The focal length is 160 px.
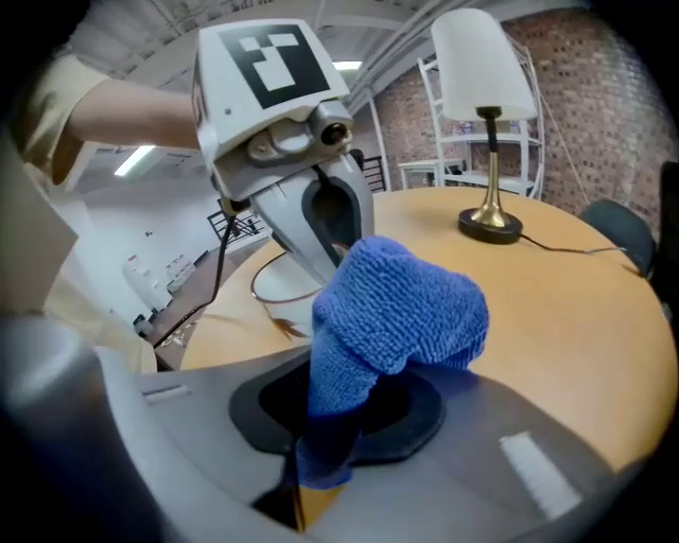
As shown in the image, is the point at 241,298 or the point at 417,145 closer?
the point at 241,298

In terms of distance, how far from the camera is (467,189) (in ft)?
1.61

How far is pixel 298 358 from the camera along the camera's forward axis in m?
0.08

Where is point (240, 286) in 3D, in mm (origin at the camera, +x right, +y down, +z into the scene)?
(-220, 46, 314)

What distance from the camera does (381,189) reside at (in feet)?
11.63

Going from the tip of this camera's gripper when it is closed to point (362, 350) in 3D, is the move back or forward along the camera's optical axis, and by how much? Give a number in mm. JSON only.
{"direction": "back", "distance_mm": 47}

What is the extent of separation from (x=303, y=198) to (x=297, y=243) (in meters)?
0.03

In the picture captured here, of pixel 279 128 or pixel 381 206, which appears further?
pixel 381 206

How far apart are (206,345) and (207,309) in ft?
0.39

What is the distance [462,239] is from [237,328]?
402 millimetres

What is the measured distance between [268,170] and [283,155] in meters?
0.01

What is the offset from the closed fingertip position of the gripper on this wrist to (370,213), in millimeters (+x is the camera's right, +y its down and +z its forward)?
(31, -96, 20)

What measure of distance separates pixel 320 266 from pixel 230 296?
29.2cm

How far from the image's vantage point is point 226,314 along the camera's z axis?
0.802 feet

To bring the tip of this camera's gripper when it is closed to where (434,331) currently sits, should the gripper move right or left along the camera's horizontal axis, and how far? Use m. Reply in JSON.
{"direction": "right", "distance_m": 0.044}

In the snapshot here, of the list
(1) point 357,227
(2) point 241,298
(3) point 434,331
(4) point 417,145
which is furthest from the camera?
(4) point 417,145

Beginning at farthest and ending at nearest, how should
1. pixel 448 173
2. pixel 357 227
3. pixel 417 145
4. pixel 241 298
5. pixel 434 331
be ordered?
1. pixel 417 145
2. pixel 448 173
3. pixel 241 298
4. pixel 357 227
5. pixel 434 331

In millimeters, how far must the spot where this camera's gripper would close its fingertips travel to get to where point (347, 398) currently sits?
47

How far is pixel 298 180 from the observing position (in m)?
0.09

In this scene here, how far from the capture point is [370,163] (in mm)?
3238

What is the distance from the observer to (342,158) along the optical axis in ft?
0.35

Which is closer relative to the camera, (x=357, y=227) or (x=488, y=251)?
(x=357, y=227)

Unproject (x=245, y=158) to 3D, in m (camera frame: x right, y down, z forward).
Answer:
(-0.050, -0.057, 0.068)

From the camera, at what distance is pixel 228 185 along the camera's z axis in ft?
0.22

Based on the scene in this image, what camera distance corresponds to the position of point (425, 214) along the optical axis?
1.206 feet

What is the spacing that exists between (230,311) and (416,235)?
1.231 feet

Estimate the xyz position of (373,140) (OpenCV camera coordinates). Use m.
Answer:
(0.747, -2.845, 3.047)
